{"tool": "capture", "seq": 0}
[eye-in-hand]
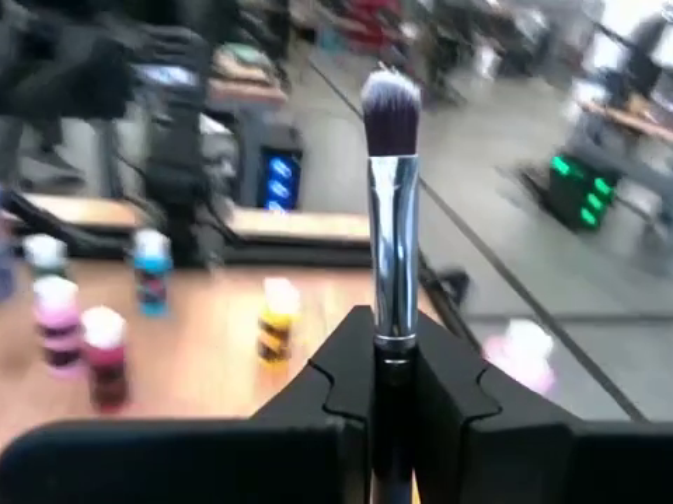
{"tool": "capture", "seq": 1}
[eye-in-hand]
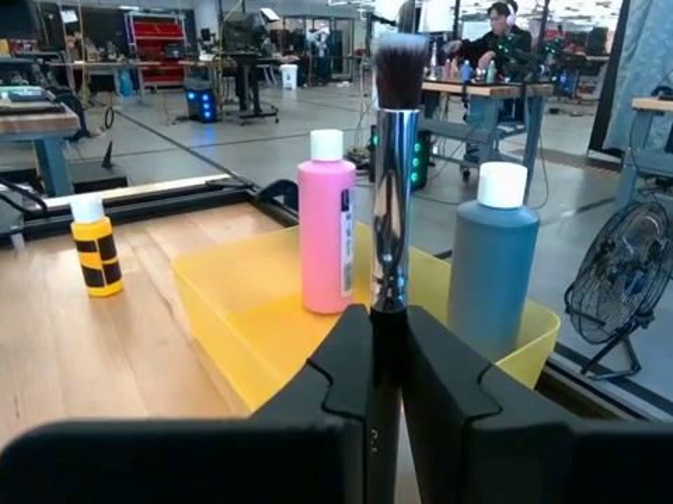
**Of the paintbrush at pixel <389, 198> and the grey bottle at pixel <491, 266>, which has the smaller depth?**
Between the paintbrush at pixel <389, 198> and the grey bottle at pixel <491, 266>, the one that comes first in depth is the paintbrush.

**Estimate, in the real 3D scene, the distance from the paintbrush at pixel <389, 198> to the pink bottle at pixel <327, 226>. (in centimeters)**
The distance from the paintbrush at pixel <389, 198> to the pink bottle at pixel <327, 226> is 29.1 cm.

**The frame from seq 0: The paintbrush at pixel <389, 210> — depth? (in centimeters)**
The depth at the paintbrush at pixel <389, 210> is 8.2 cm.

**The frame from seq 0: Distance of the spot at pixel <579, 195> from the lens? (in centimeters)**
Along the camera's viewing axis, the spot at pixel <579, 195> is 320.9 cm out.

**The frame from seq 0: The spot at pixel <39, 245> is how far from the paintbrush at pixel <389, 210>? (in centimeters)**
The real-world distance between the paintbrush at pixel <389, 210> and the spot at pixel <39, 245> is approximately 49.1 cm.

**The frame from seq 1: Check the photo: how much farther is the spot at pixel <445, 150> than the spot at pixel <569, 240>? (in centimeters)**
Relative to the camera, the spot at pixel <445, 150> is deeper than the spot at pixel <569, 240> by 130.5 cm.

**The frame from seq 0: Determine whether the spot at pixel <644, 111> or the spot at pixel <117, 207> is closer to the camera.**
Weighing the spot at pixel <644, 111> against the spot at pixel <117, 207> for camera distance, the nearer is the spot at pixel <117, 207>.

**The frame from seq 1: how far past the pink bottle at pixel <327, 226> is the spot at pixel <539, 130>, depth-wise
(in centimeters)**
The spot at pixel <539, 130> sits deeper in the scene than the pink bottle at pixel <327, 226>, by 300.5 cm.

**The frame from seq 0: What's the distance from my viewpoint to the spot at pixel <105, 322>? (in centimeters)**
Relative to the camera, the spot at pixel <105, 322> sits at a depth of 38.4 cm.

